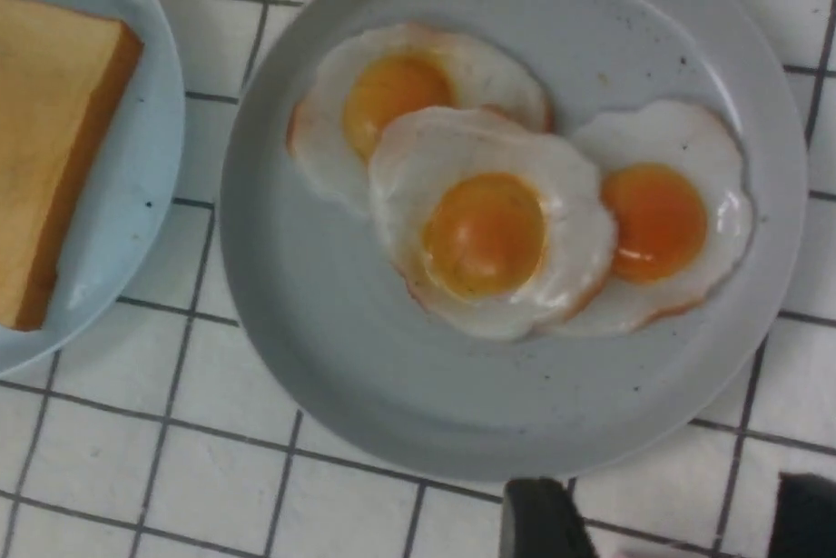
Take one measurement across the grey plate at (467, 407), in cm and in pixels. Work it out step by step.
Actual size ≈ 18.4 cm
Edges: (221, 239), (799, 239)
Size in pixels = 799 − 221 = 578 px
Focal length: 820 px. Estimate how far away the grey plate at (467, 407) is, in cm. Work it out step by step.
Distance = focal length × actual size ÷ size in pixels = 820 × 18.4 ÷ 578 = 26.1 cm
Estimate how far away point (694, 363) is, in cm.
26.4
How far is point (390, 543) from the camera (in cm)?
28.5
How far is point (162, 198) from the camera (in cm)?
30.1
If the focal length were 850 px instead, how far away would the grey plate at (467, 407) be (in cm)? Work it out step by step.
Distance = focal length × actual size ÷ size in pixels = 850 × 18.4 ÷ 578 = 27.1 cm
